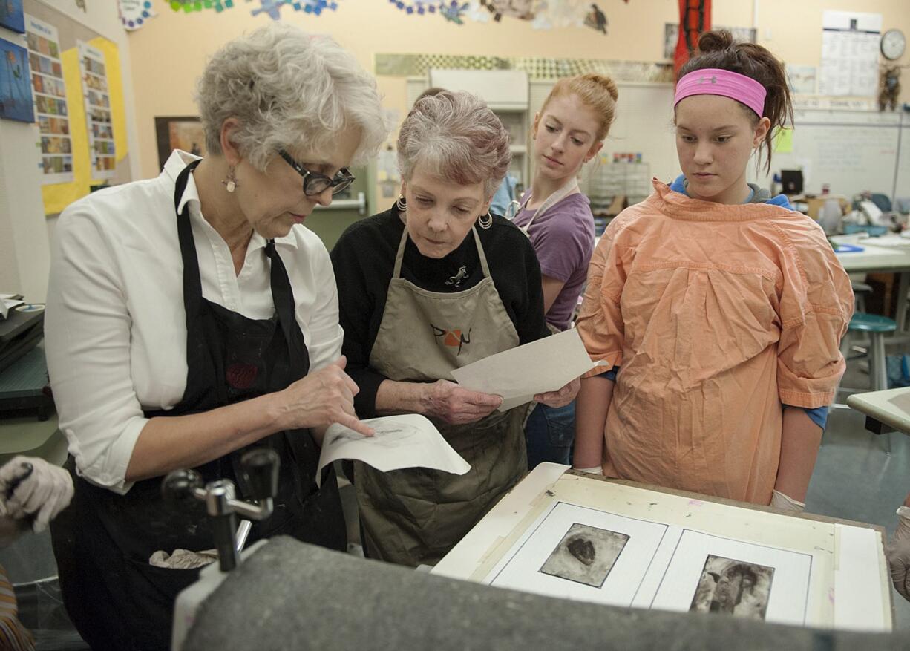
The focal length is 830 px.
Width across the girl wearing pink headband at x=715, y=309, please. Answer in cm. Roughly is fine.
=> 47
Give your best guess for how wide the white collared blouse is. Answer in cm. Roughly is fine.
=> 43
Would you mind estimating how wide the older woman with white curly hair at x=438, y=324 is, in cm? Roughly is fine.
=> 37
